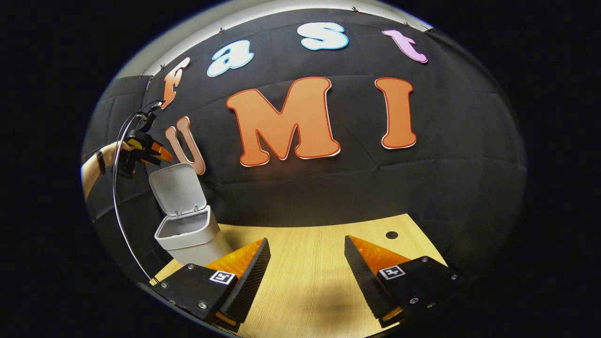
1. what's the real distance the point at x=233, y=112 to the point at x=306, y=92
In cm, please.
28.3 centimeters
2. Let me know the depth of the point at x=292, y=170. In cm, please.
56.2 centimeters
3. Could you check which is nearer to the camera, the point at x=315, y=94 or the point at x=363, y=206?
the point at x=315, y=94
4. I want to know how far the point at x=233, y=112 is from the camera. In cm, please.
49.2 centimeters
